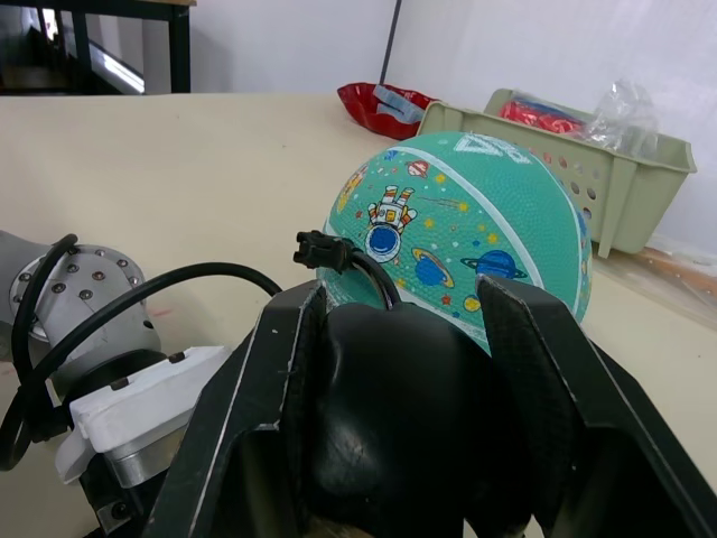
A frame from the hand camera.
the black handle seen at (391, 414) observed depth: 6.8 cm
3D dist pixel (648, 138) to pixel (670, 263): 14.9 cm
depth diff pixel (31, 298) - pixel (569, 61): -52.8 cm
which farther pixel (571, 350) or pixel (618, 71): Pixel (618, 71)
